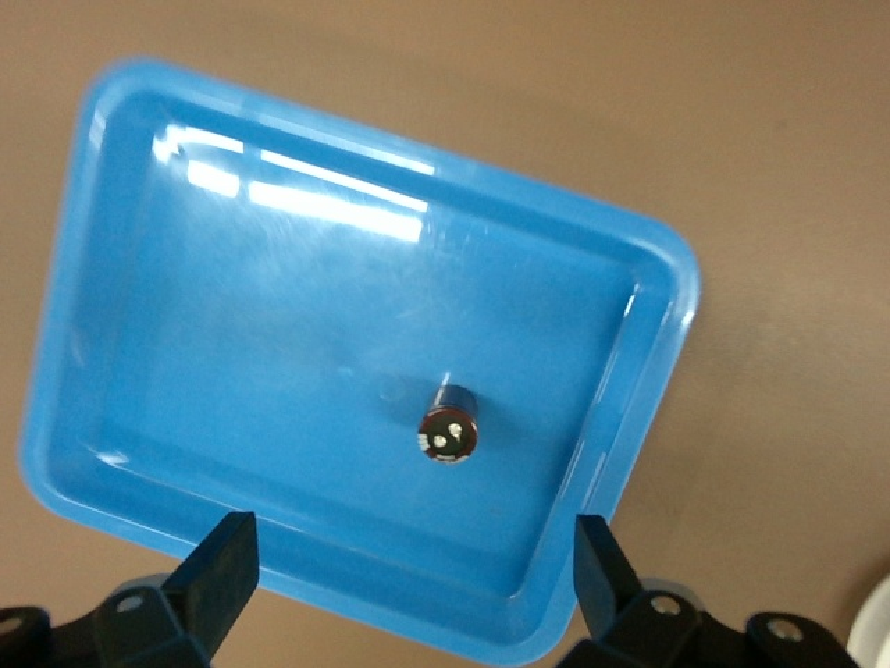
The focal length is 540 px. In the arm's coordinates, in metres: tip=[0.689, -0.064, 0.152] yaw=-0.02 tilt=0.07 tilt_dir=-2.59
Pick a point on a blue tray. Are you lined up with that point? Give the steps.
Blue tray: at (111, 279)
Going straight down, the gripper lands at: (441, 438)
Error right in the picture ≈ -0.193 m
Error up in the picture ≈ 0.082 m
Picture right, in the arm's axes = (cos(yaw), sin(yaw)) = (cos(-0.02), sin(-0.02)) = (1.000, -0.020)
Picture up, in the arm's axes = (-sin(yaw), cos(yaw)) = (0.020, 1.000)
Move = error right * picture right + error up * picture up = -0.193 * (1.000, -0.020) + 0.082 * (0.020, 1.000) = (-0.191, 0.086) m
Goal = tip + move = (0.689, -0.064) + (-0.191, 0.086) = (0.498, 0.022) m
Length of the move = sqrt((-0.191)^2 + 0.086^2) = 0.209 m
Lined up (within 0.02 m)? 0.209 >= 0.02, so no
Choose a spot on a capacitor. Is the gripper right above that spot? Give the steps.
Capacitor: at (448, 425)
Going straight down, the gripper lands at: (441, 438)
Error right in the picture ≈ 0.004 m
Error up in the picture ≈ 0.007 m
Picture right, in the arm's axes = (cos(yaw), sin(yaw)) = (cos(-0.02), sin(-0.02)) = (1.000, -0.020)
Picture up, in the arm's axes = (-sin(yaw), cos(yaw)) = (0.020, 1.000)
Move = error right * picture right + error up * picture up = 0.004 * (1.000, -0.020) + 0.007 * (0.020, 1.000) = (0.004, 0.007) m
Goal = tip + move = (0.689, -0.064) + (0.004, 0.007) = (0.693, -0.057) m
Length of the move = sqrt(0.004^2 + 0.007^2) = 0.008 m
Lined up (within 0.02 m)? 0.008 < 0.02, so yes
